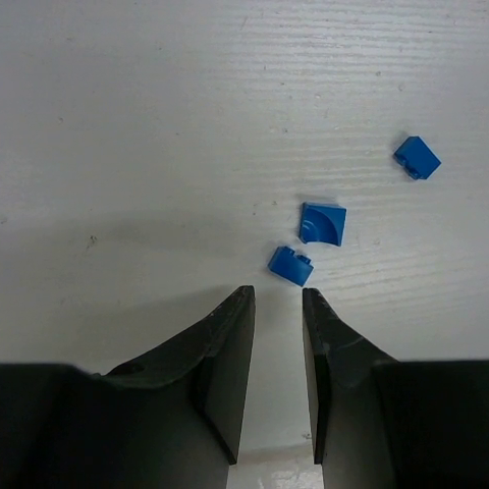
Q: Side offset from my fingertips to the tiny blue plastic brick seen at column 415, row 157? Answer in millimetres.
A: Right: 53 millimeters.
Q: How far does the arm still need to advance before the fingertips are even with the tiny blue plastic brick seen at column 415, row 157? Answer in millimetres.
A: Around 49 millimeters.
